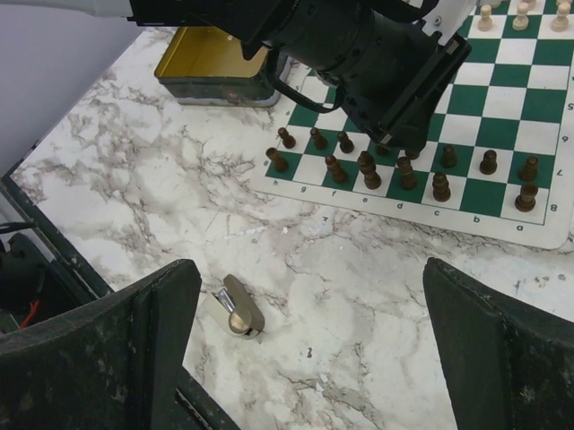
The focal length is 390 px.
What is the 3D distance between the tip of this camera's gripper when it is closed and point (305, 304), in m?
0.247

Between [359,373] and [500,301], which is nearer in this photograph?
[500,301]

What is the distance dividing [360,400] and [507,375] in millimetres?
284

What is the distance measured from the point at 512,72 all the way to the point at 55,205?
24.73 inches

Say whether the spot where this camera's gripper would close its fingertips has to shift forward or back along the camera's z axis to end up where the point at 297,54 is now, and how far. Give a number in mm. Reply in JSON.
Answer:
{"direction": "forward", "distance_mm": 100}

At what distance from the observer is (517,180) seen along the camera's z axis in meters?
0.351

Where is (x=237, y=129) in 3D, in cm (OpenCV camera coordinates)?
(-6.4, -11.2, 52.0)

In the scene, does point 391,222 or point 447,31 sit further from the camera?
point 391,222

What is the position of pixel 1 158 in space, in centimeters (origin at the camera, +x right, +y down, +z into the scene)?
(-48.6, -9.7, 70.8)

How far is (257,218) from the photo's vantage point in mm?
450

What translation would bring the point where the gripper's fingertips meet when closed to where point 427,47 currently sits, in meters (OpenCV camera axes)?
(0.093, -0.141, 0.123)

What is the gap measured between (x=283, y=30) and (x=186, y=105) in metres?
0.382

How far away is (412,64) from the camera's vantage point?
276mm

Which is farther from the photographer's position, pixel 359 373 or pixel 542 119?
pixel 542 119

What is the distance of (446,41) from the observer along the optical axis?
26.3 cm

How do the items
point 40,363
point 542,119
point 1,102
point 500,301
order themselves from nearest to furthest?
point 40,363
point 500,301
point 542,119
point 1,102

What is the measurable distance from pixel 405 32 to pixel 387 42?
2.3 cm

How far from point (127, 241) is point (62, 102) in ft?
1.226

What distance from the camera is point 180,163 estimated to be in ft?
1.753

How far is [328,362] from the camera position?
1.163 ft

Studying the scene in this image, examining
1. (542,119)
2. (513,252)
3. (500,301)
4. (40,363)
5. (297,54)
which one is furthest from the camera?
(542,119)

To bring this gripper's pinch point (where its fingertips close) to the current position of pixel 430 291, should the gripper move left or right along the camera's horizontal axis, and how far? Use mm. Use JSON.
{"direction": "right", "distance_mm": 43}

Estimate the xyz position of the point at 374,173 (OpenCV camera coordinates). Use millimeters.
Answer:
(90, -42, 391)

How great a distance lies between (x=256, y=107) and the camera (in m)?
0.522

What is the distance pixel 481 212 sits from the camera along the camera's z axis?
0.353m

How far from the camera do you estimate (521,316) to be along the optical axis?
0.082m

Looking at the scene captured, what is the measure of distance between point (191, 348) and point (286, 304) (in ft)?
0.370
